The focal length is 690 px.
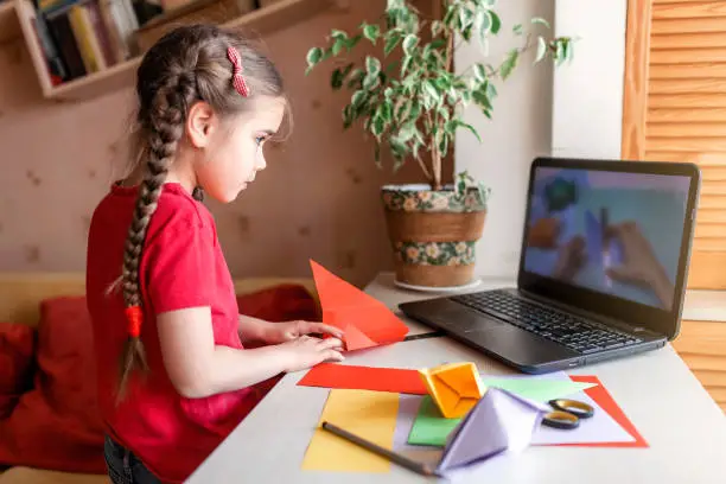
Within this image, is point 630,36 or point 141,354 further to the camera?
point 630,36

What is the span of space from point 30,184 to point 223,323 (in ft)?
4.26

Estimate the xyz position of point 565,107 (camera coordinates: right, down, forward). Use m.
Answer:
(0.40, -0.26, 1.35)

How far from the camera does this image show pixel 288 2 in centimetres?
156

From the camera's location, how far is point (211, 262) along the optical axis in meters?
0.85

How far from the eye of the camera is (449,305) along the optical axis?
1165mm

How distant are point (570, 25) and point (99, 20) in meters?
1.15

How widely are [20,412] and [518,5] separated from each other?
1.34 m

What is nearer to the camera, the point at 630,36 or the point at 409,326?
the point at 409,326

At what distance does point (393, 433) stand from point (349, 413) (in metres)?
0.07

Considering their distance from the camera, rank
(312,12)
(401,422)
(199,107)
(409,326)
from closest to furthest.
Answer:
1. (401,422)
2. (199,107)
3. (409,326)
4. (312,12)

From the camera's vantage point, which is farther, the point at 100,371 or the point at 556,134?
the point at 556,134

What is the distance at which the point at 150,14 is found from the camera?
171 cm

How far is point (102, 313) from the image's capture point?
92cm

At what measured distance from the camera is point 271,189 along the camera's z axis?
175cm

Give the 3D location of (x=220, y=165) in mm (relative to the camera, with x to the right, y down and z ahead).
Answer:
(-191, -102, 920)

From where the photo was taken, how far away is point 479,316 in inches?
43.6

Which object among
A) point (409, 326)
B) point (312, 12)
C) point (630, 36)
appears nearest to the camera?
point (409, 326)

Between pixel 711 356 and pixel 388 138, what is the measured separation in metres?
0.72

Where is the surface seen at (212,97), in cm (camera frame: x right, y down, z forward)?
(-19, -18, 88)

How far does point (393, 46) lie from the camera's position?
1.25 metres

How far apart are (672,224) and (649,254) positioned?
0.06m

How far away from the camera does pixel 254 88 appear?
0.92m
